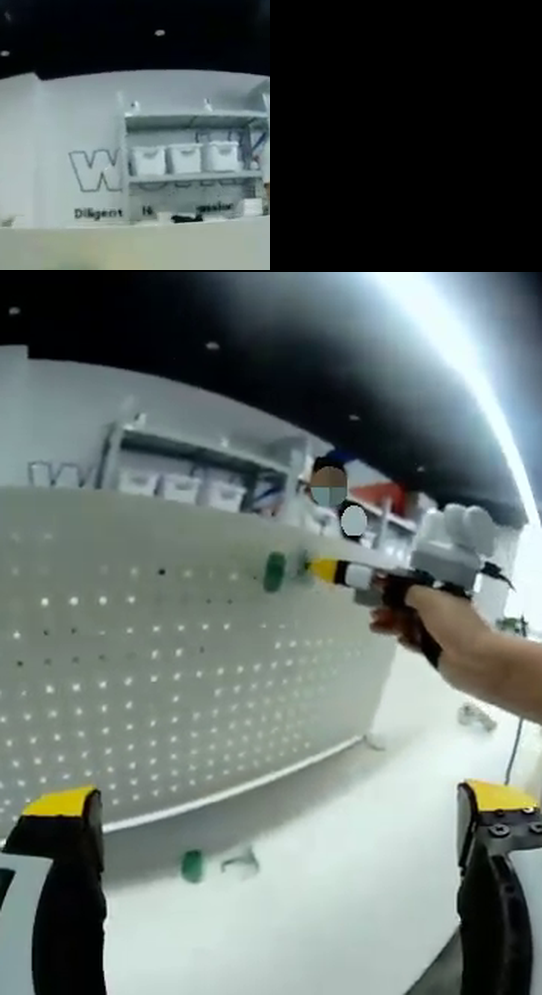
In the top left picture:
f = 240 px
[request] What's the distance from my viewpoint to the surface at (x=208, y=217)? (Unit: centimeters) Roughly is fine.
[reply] 244 cm.
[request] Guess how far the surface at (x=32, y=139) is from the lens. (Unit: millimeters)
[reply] 2501 mm.
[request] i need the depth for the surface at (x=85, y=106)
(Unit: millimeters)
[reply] 2824 mm.
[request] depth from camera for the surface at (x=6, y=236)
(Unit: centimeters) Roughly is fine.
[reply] 11 cm.
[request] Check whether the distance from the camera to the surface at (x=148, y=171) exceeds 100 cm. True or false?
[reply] True.
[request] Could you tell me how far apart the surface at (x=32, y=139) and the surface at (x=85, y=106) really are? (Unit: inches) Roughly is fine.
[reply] 29 in.
